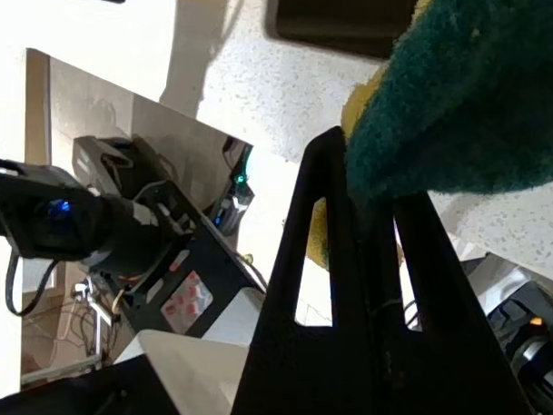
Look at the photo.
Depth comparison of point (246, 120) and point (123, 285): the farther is point (123, 285).
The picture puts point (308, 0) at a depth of 21.6 inches.
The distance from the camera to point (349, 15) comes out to 22.7 inches.
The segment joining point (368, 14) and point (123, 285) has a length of 16.3 inches.
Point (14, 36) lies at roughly 43.7 inches from the camera.
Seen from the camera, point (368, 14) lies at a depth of 23.3 inches.
